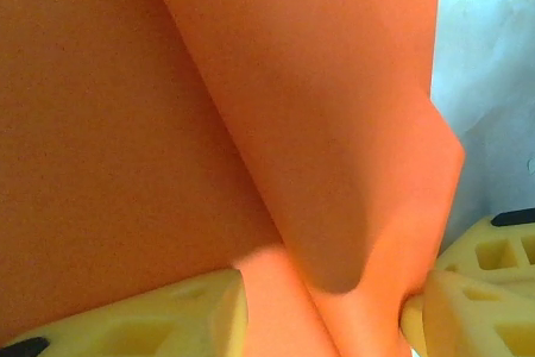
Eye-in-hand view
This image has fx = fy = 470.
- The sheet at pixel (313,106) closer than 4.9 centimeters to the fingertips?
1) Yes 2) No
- 1
